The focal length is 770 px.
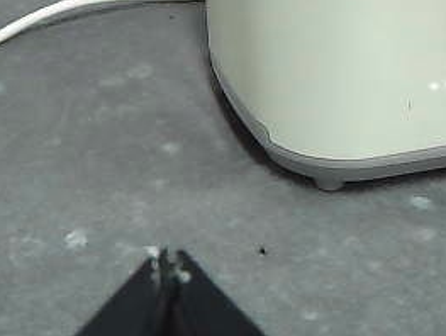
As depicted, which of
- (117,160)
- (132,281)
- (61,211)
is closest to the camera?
(132,281)

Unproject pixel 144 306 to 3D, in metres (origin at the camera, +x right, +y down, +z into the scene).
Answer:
(-0.011, 0.019, 0.109)

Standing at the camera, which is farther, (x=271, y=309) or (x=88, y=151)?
(x=88, y=151)

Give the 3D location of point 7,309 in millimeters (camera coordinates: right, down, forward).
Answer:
(-85, 56, 301)

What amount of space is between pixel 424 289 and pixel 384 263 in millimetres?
18

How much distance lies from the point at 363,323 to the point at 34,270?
0.438 feet

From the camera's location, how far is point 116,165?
0.375 meters

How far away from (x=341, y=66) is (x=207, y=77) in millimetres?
155

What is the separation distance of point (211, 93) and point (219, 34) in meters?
0.049

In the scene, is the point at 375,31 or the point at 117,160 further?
the point at 117,160

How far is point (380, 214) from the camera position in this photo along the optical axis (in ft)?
1.082

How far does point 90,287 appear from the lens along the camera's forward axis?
12.12 inches

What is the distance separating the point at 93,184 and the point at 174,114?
0.222 feet

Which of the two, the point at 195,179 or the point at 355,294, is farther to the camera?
the point at 195,179

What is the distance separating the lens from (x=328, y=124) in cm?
31.2

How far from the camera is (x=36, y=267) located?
32.1cm

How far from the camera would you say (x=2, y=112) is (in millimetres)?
427

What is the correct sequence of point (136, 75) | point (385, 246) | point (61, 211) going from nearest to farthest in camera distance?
point (385, 246)
point (61, 211)
point (136, 75)

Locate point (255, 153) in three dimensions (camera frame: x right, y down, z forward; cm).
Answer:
(1.5, -0.7, 37.4)

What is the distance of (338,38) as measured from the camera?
11.39 inches

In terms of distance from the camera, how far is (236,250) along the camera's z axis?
319mm

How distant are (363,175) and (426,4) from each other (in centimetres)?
7.9

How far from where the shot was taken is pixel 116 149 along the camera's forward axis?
387 mm
